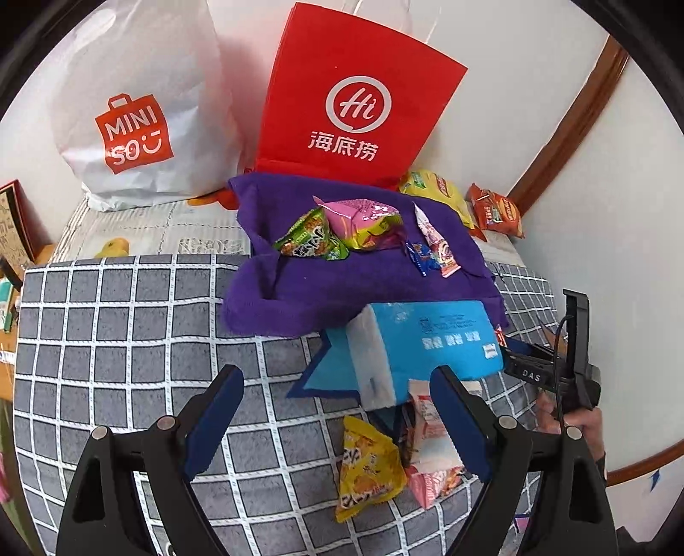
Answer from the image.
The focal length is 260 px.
- What's the distance from my viewpoint to the spot at (127,424)?
- 145 millimetres
- Give me the depth of the spot at (358,476).
- 160 millimetres
- camera to the spot at (396,500) distance pls
- 177 millimetres
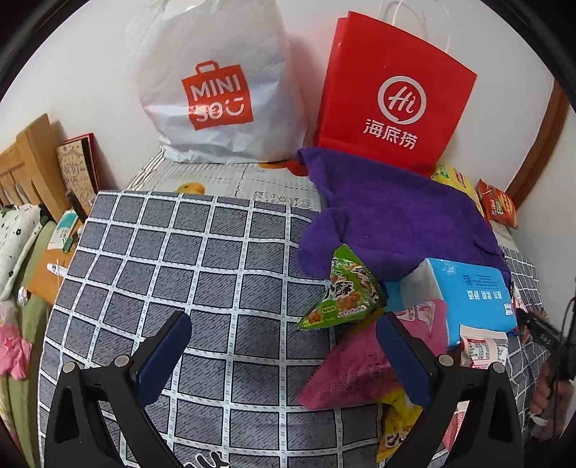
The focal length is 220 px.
- What's the distance from my viewpoint to the spot at (331,298)?
- 159 millimetres
- Give me the depth of the spot at (268,302).
- 188 millimetres
- camera to the spot at (262,329) distance pls
- 173 millimetres
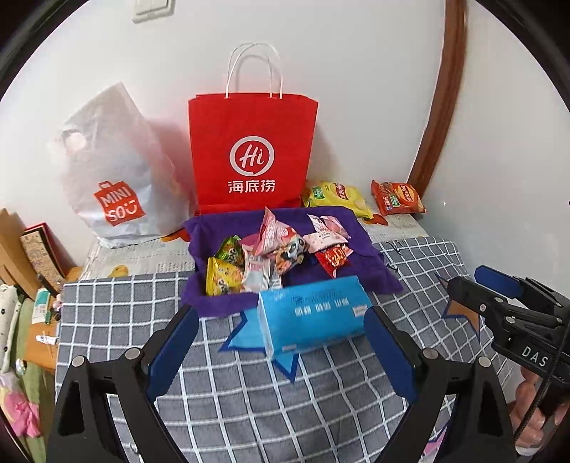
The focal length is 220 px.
- What's the distance from my viewpoint to the spot at (349,189)?
- 564 millimetres
- Give me the depth of the spot at (281,173).
- 423 millimetres
- camera to the spot at (389,254) distance pls
- 445 millimetres
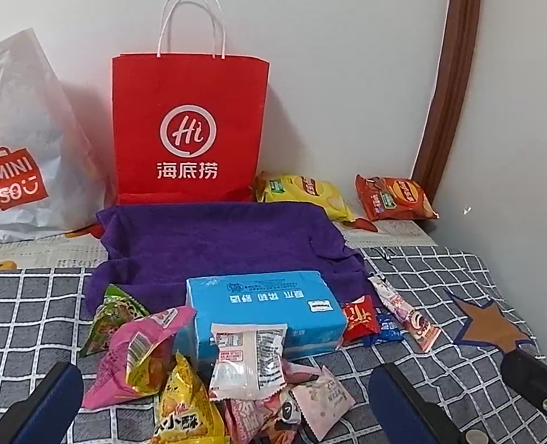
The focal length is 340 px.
- What's the distance from my viewpoint to the spot at (269,360)?
- 262 millimetres
- Give me the depth of the spot at (0,162).
- 371 millimetres
- camera to the spot at (78,428) distance pls
- 221 millimetres
